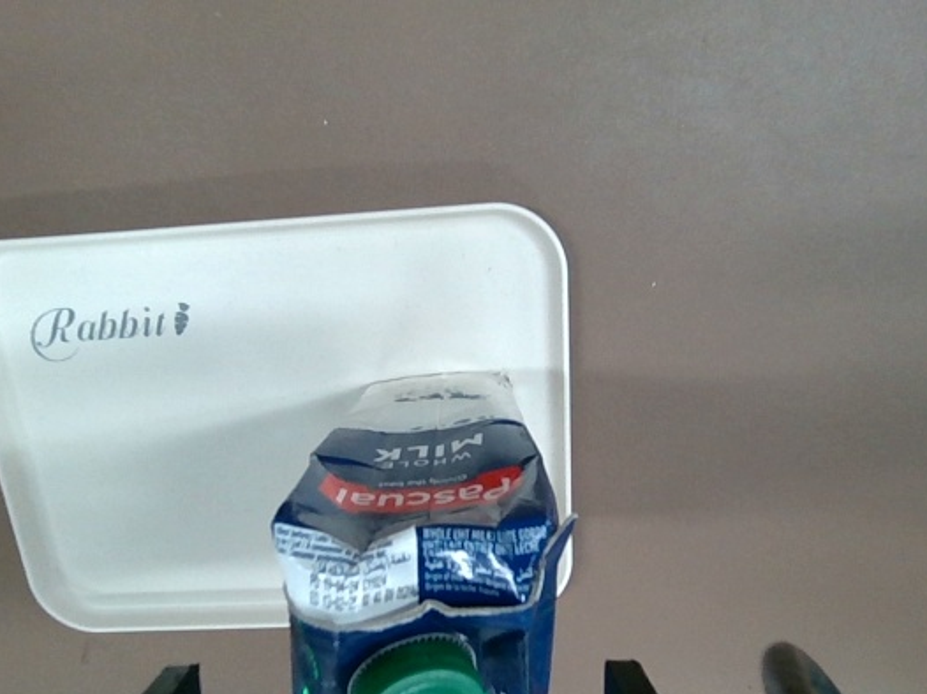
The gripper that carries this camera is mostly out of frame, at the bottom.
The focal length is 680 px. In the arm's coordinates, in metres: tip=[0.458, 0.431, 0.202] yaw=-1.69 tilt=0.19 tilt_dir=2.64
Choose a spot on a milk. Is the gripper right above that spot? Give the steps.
Milk: pixel (418, 527)
Going straight down, the gripper lands at: (410, 641)
Error right in the picture: about 0.001 m
Error up in the picture: about 0.024 m
Picture right, in the arm's axes = (cos(yaw), sin(yaw)) = (cos(-1.69), sin(-1.69)) = (-0.119, -0.993)
Picture up, in the arm's axes = (-sin(yaw), cos(yaw)) = (0.993, -0.119)
Move = error right * picture right + error up * picture up = 0.001 * (-0.119, -0.993) + 0.024 * (0.993, -0.119) = (0.024, -0.004) m
Goal = tip + move = (0.458, 0.431) + (0.024, -0.004) = (0.482, 0.427) m
Distance to move = sqrt(0.024^2 + (-0.004)^2) = 0.024 m
Lined up (within 0.02 m)? 0.024 >= 0.02, so no
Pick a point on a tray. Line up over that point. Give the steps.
Tray: pixel (180, 441)
Going straight down, the gripper lands at: (410, 641)
Error right in the picture: about -0.141 m
Error up in the picture: about -0.006 m, ignoring height (the point only appears above the landing spot because of the viewpoint)
Picture right, in the arm's axes = (cos(yaw), sin(yaw)) = (cos(-1.69), sin(-1.69)) = (-0.119, -0.993)
Picture up, in the arm's axes = (-sin(yaw), cos(yaw)) = (0.993, -0.119)
Move = error right * picture right + error up * picture up = -0.141 * (-0.119, -0.993) + (-0.006) * (0.993, -0.119) = (0.011, 0.141) m
Goal = tip + move = (0.458, 0.431) + (0.011, 0.141) = (0.469, 0.572) m
Distance to move = sqrt(0.011^2 + 0.141^2) = 0.141 m
Lined up already (within 0.02 m)? 0.141 >= 0.02, so no
